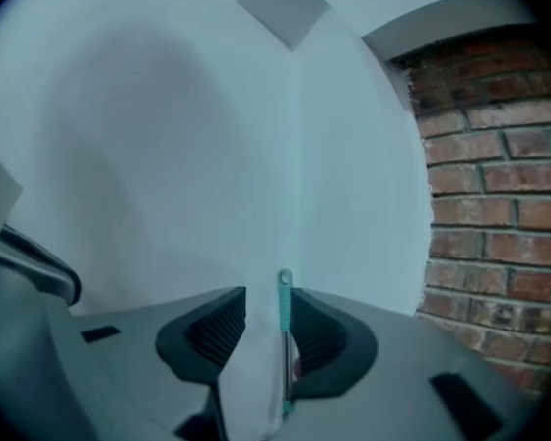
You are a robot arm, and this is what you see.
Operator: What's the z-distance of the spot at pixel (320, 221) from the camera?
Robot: Roughly 21.9 centimeters.
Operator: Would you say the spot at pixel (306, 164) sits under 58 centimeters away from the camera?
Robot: yes
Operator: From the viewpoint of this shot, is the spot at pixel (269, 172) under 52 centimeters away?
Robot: yes
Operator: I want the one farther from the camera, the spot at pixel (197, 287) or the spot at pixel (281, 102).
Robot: The spot at pixel (281, 102), I'd say.
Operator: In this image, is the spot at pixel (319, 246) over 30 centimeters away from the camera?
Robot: no
